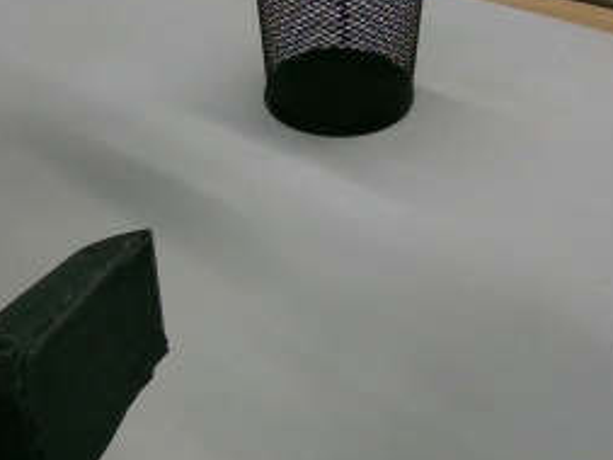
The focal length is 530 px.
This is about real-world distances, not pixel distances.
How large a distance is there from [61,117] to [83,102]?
0.016 metres

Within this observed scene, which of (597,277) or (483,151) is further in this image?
(483,151)

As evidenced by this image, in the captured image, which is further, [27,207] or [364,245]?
[27,207]

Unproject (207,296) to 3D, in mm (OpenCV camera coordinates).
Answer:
(-36, 25, 199)

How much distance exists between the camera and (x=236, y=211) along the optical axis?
0.231 m

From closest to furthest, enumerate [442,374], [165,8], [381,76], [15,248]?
[442,374], [15,248], [381,76], [165,8]

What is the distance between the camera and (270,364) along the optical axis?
17.8cm

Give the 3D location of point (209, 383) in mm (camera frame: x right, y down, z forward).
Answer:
(-31, 50, 175)

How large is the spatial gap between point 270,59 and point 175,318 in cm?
14.0

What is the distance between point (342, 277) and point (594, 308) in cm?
9.3

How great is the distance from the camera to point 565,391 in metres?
0.164

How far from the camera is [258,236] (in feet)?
0.723

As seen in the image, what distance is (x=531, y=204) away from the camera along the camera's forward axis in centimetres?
22.4

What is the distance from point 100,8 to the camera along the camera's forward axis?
39.2 centimetres

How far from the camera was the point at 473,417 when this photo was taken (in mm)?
160

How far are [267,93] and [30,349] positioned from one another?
239mm

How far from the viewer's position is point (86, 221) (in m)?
0.232

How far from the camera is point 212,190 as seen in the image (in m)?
0.242

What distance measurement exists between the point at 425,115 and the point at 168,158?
134mm

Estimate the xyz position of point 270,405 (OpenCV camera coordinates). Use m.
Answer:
(-0.011, 0.055, 0.168)

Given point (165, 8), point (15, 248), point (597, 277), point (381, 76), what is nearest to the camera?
point (597, 277)

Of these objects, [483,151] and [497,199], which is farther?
[483,151]

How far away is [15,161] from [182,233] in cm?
10.3
